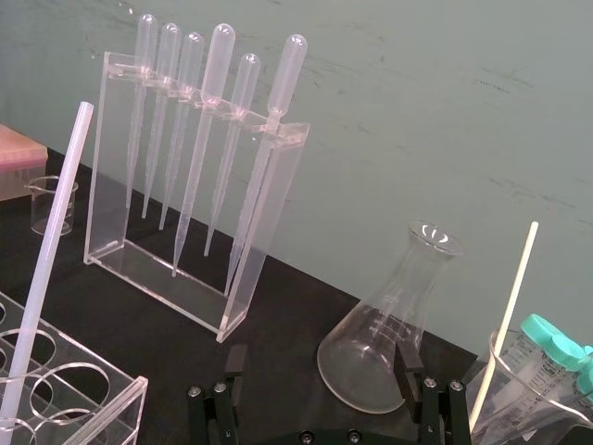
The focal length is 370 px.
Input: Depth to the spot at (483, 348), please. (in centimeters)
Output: 65.0 cm, roughly.
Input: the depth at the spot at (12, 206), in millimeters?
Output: Close to 376 mm.
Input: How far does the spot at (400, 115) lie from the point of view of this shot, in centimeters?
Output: Roughly 58.8 cm.
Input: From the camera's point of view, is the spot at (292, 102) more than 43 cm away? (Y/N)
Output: Y
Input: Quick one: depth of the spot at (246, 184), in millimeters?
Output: About 729 mm.
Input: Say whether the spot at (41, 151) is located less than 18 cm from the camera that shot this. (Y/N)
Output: N
